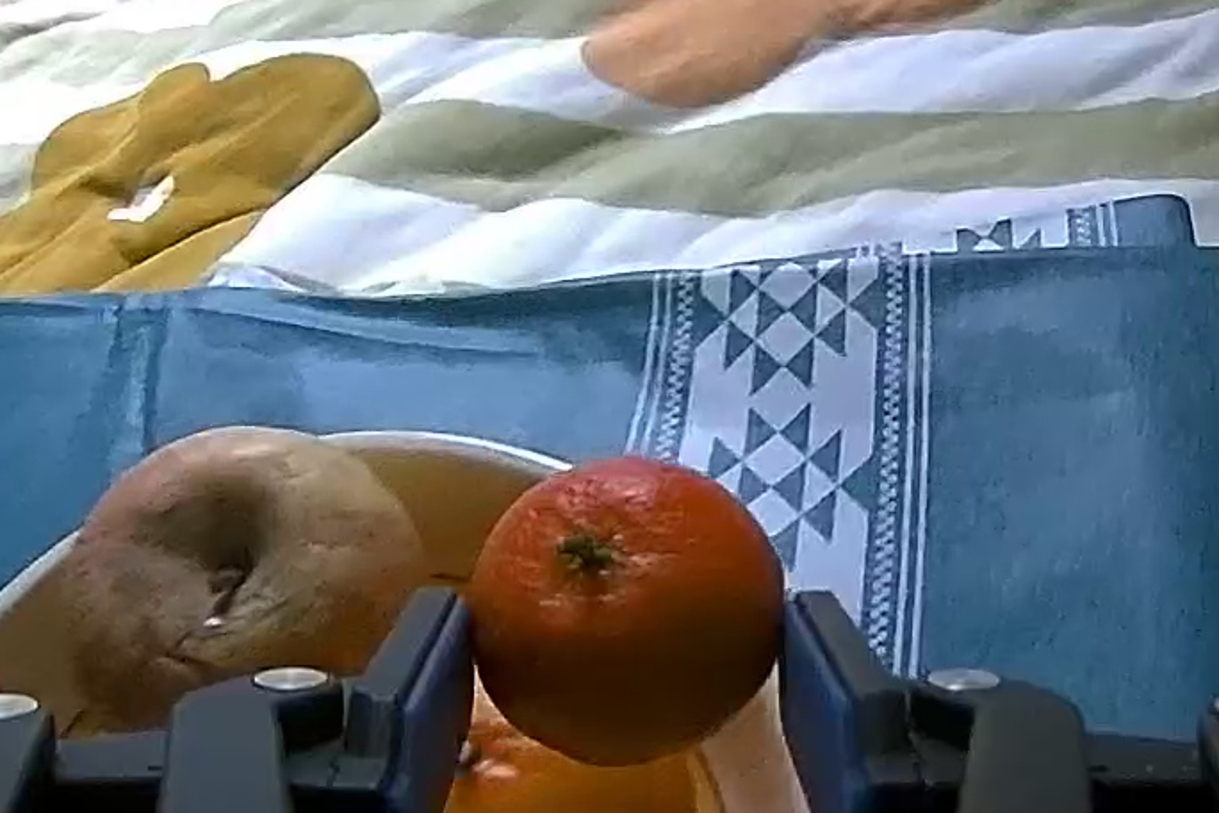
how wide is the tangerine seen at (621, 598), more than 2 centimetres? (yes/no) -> Yes.
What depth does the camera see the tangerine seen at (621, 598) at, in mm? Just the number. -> 131
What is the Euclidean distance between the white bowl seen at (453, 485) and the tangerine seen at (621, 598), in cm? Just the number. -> 15.2
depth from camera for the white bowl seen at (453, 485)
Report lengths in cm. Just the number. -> 27.8
